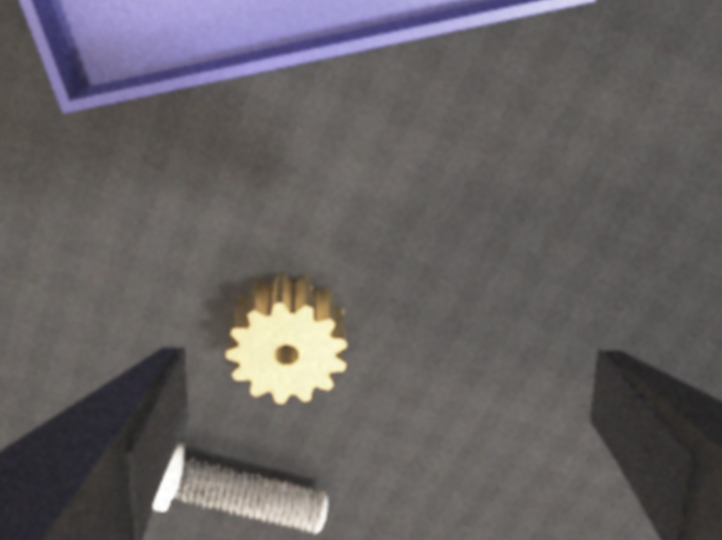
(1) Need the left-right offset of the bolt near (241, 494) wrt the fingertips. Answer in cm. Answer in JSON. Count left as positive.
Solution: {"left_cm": 4.5}
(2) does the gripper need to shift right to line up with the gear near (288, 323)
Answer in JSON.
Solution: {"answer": false}
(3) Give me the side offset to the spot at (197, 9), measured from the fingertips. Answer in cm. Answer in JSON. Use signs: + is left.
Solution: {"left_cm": 4.9}
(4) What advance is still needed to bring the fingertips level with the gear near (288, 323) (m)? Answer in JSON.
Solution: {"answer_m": 0.100}
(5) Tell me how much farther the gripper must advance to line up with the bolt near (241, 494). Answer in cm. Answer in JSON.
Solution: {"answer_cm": 11.9}
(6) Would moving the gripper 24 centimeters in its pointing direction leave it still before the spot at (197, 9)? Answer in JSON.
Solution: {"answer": false}
